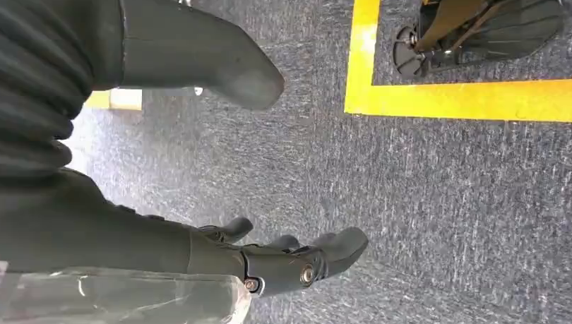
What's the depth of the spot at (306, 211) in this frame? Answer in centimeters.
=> From the lens, the spot at (306, 211) is about 76.4 centimeters away.
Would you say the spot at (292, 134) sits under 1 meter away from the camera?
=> yes
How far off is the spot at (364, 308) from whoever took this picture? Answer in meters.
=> In camera coordinates, the spot at (364, 308) has a depth of 0.667 meters.
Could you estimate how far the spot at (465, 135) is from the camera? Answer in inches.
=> The distance between the lens and the spot at (465, 135) is 20.6 inches.
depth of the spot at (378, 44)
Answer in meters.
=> The estimated depth of the spot at (378, 44) from the camera is 0.619 meters.
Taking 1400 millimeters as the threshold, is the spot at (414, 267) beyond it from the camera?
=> no
